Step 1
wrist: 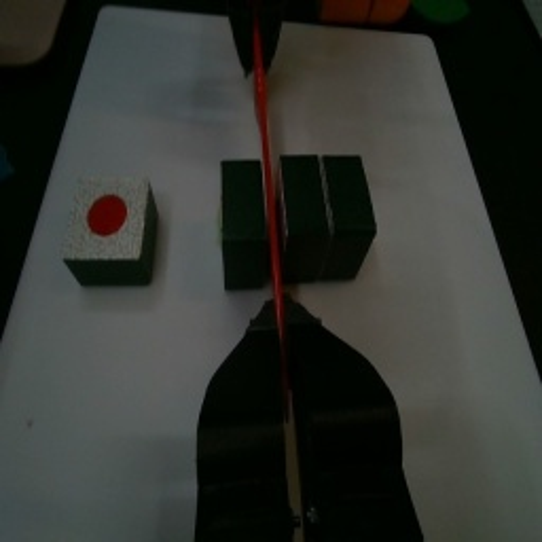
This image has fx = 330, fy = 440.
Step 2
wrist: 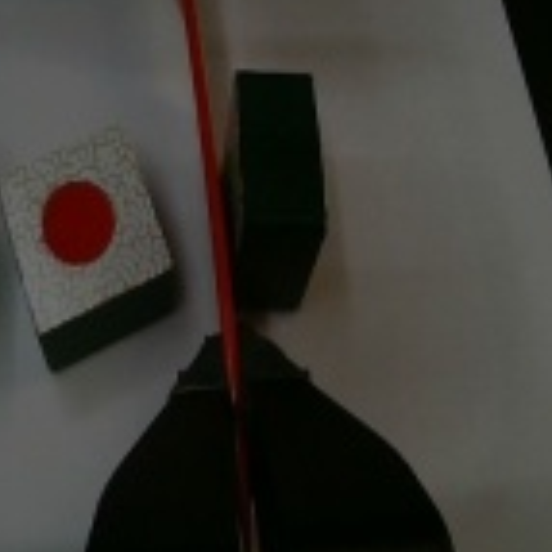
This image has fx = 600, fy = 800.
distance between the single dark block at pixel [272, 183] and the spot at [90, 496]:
72 mm
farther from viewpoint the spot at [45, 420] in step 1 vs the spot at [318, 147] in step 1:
the spot at [318, 147] in step 1
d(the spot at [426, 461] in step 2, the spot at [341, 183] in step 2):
62 mm
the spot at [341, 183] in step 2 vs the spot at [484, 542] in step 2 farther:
the spot at [341, 183] in step 2
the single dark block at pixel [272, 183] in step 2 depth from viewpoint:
135 mm
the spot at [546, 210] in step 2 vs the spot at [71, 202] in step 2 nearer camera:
the spot at [71, 202] in step 2
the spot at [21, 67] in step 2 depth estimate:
175 mm
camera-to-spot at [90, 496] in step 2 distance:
141 mm
